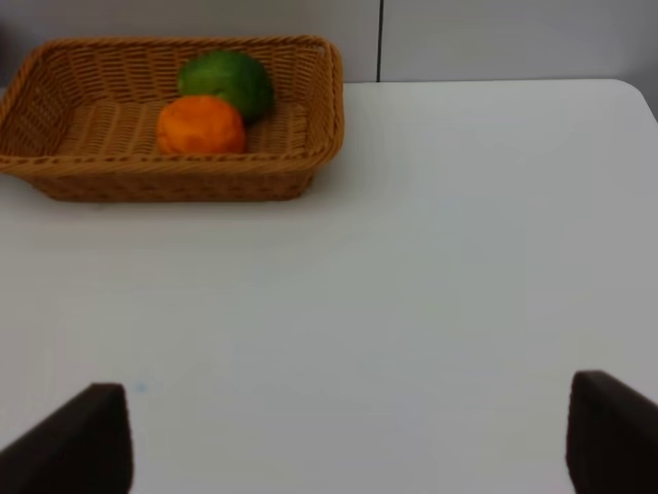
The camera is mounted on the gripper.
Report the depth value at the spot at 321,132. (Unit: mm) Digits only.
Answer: 568
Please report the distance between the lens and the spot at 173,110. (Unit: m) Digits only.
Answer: 0.559
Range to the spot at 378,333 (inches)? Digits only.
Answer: 18.3
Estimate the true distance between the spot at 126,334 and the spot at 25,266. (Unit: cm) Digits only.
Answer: 11.7
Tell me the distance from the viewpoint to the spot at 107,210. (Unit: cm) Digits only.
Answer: 55.2
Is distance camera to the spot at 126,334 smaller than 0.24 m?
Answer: no
